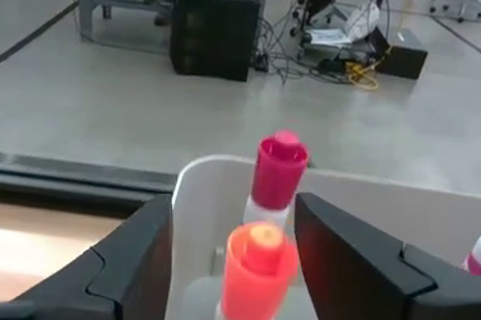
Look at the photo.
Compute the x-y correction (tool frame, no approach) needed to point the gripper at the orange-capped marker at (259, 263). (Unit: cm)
0.3 centimetres right and 0.6 centimetres down
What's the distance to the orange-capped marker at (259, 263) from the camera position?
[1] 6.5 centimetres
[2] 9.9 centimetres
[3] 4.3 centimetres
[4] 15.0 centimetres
[2] 9.9 centimetres
